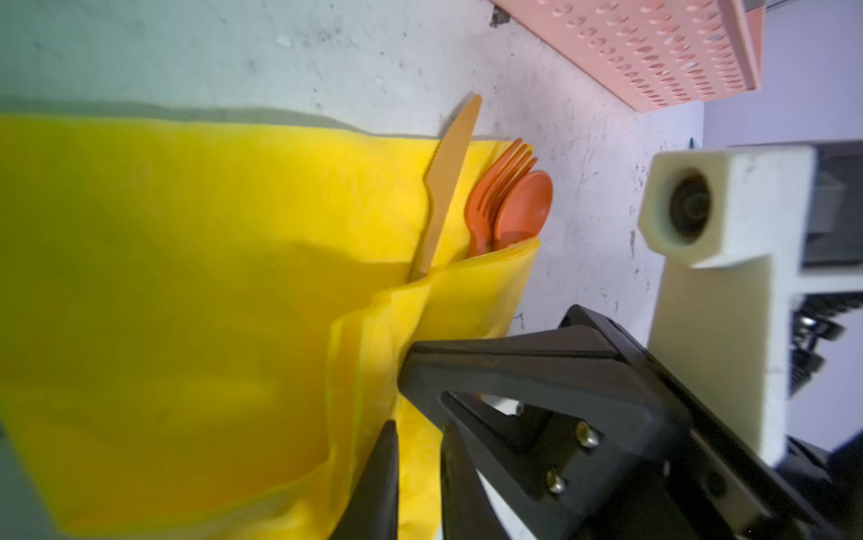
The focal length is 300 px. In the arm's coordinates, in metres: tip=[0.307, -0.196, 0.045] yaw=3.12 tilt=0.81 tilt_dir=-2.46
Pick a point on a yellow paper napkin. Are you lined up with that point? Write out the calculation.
Yellow paper napkin: at (187, 280)
Spot straight below the gripper: (388, 419)
Error right in the image ~ -0.057 m
Error up in the image ~ 0.047 m
Image right, in the arm's axes = (cos(yaw), sin(yaw)) = (cos(3.12), sin(3.12)) = (-1.000, 0.022)
Image up, in the arm's axes = (-sin(yaw), cos(yaw)) = (-0.022, -1.000)
Move = error right * image right + error up * image up = -0.057 * (-1.000, 0.022) + 0.047 * (-0.022, -1.000) = (0.056, -0.048) m
New position = tip + move = (0.307, -0.196) + (0.056, -0.048) = (0.363, -0.244) m
Length of the move = sqrt(0.056**2 + (-0.048)**2) = 0.074 m
Lined up (within 0.02 m)? 0.074 >= 0.02, so no
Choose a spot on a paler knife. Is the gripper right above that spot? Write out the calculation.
Paler knife: at (448, 178)
Spot straight below the gripper: (388, 419)
Error right in the image ~ 0.032 m
Error up in the image ~ 0.087 m
Image right, in the arm's axes = (cos(yaw), sin(yaw)) = (cos(3.12), sin(3.12)) = (-1.000, 0.022)
Image up, in the arm's axes = (-sin(yaw), cos(yaw)) = (-0.022, -1.000)
Move = error right * image right + error up * image up = 0.032 * (-1.000, 0.022) + 0.087 * (-0.022, -1.000) = (-0.034, -0.086) m
New position = tip + move = (0.307, -0.196) + (-0.034, -0.086) = (0.273, -0.282) m
Length of the move = sqrt((-0.034)**2 + (-0.086)**2) = 0.092 m
Lined up (within 0.02 m)? 0.092 >= 0.02, so no
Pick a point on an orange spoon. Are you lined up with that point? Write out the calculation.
Orange spoon: at (525, 206)
Spot straight below the gripper: (388, 419)
Error right in the image ~ 0.079 m
Error up in the image ~ 0.080 m
Image right, in the arm's axes = (cos(yaw), sin(yaw)) = (cos(3.12), sin(3.12)) = (-1.000, 0.022)
Image up, in the arm's axes = (-sin(yaw), cos(yaw)) = (-0.022, -1.000)
Move = error right * image right + error up * image up = 0.079 * (-1.000, 0.022) + 0.080 * (-0.022, -1.000) = (-0.081, -0.078) m
New position = tip + move = (0.307, -0.196) + (-0.081, -0.078) = (0.226, -0.274) m
Length of the move = sqrt((-0.081)**2 + (-0.078)**2) = 0.112 m
Lined up (within 0.02 m)? 0.112 >= 0.02, so no
